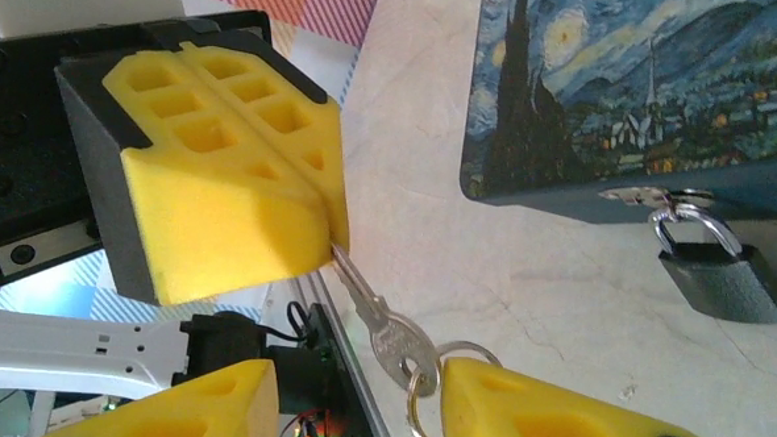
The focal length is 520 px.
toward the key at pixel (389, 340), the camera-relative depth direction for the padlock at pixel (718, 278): closer
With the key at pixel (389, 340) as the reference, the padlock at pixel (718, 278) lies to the right in the picture.
